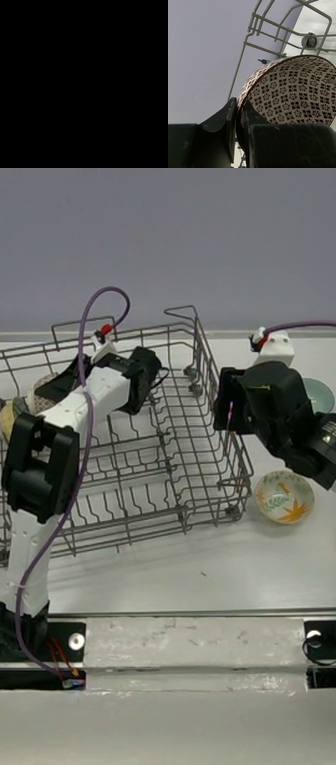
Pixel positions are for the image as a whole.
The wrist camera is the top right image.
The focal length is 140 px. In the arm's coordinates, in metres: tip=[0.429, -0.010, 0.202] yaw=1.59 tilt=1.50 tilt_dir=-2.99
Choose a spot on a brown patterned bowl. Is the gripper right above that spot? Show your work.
Brown patterned bowl: at (297, 91)
Going straight down, the gripper lands at: (301, 112)
Offset right in the picture ≈ 0.012 m (measured in the arm's xy plane; from this camera angle, the point appears left of the landing spot)
Offset up in the picture ≈ 0.025 m
Picture right, in the arm's axes = (cos(yaw), sin(yaw)) = (cos(1.59), sin(1.59)) = (-0.019, 1.000)
Picture up, in the arm's axes = (-sin(yaw), cos(yaw)) = (-1.000, -0.019)
Move = offset right × picture right + offset up × picture up = 0.012 × (-0.019, 1.000) + 0.025 × (-1.000, -0.019) = (-0.025, 0.012) m
New position = tip + move = (0.429, -0.010) + (-0.025, 0.012) = (0.404, 0.002) m
Length of the move = √((-0.025)² + 0.012²) = 0.028 m
Lined up (within 0.02 m)? 0.028 ≥ 0.02, so no
